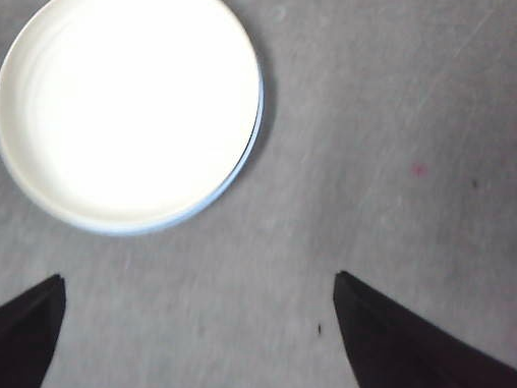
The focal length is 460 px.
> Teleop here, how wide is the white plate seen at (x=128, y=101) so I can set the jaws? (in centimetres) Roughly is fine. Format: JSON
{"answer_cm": 21}
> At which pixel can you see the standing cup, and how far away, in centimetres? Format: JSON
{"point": null, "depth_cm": null}
